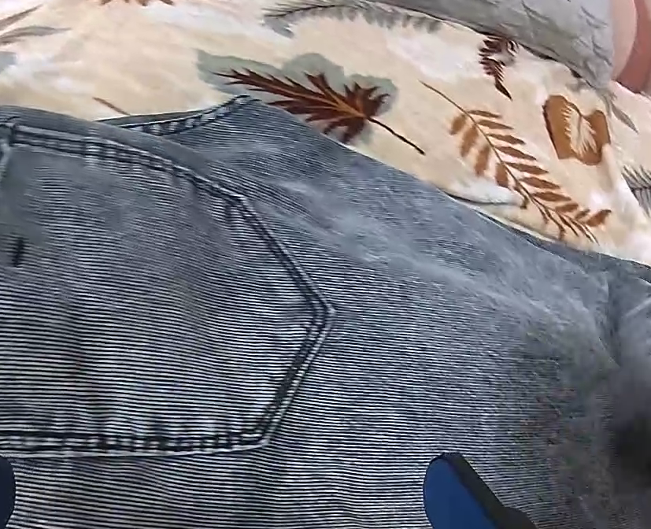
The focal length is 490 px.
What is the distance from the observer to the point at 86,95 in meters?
0.245

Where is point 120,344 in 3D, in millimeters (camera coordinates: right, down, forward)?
(-60, 23, 132)

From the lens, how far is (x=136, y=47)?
0.293m

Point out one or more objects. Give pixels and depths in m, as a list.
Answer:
- cream leaf-print blanket (61, 37): 0.276 m

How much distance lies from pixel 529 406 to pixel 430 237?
9.7 cm

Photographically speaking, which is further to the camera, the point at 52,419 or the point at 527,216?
the point at 527,216

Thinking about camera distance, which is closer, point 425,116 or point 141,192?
point 141,192

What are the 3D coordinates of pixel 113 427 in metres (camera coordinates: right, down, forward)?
(-0.060, 0.047, 0.125)

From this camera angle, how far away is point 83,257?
0.134 metres

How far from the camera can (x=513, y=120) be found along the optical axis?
1.398ft

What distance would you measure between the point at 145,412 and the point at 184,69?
0.791 feet

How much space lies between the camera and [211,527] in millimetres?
132

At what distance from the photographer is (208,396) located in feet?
0.486

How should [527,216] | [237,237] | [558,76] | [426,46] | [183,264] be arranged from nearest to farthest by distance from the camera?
1. [183,264]
2. [237,237]
3. [527,216]
4. [426,46]
5. [558,76]

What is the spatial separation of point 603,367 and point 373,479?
16.1cm

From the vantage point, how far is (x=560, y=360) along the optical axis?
0.227 meters

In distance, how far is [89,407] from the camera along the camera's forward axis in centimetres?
12.1

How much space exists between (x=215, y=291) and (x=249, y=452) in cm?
5.7
